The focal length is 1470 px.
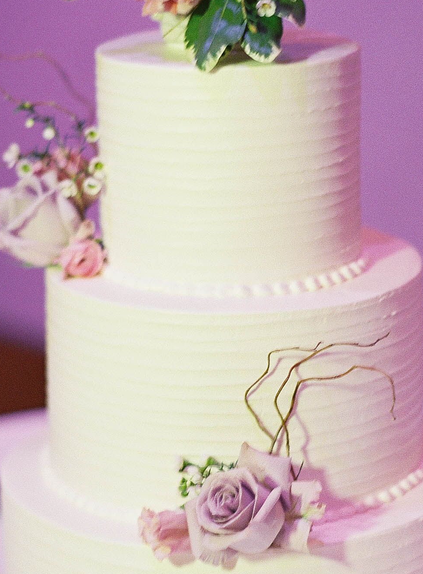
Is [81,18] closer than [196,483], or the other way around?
[196,483]

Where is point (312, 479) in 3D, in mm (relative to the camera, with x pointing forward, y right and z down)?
(2076, 143, 273)

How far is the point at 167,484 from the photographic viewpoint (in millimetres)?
2100

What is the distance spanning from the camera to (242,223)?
208 centimetres

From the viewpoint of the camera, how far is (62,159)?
2251 mm

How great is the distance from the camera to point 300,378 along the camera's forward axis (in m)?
2.04

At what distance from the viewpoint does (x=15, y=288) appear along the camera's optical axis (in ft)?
14.6

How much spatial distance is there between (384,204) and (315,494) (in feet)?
7.86

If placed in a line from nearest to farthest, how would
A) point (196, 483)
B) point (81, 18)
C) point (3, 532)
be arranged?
point (196, 483) → point (3, 532) → point (81, 18)

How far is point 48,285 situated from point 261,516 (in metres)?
0.58

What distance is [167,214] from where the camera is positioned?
211 cm

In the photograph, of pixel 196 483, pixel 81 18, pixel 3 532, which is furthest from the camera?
pixel 81 18

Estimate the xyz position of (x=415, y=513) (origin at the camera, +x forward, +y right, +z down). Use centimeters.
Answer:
(211, 29, 33)

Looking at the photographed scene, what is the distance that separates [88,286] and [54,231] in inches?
4.7

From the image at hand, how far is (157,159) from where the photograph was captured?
6.88 ft

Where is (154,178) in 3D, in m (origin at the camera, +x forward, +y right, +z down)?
(2.11, -0.08, -0.15)

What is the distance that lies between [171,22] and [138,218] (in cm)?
29

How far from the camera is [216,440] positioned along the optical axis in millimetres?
2055

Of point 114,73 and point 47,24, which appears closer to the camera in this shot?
point 114,73

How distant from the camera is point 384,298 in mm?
2099

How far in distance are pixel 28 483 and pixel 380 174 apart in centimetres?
216

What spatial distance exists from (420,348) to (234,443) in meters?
0.36

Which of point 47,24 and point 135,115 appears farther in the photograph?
point 47,24
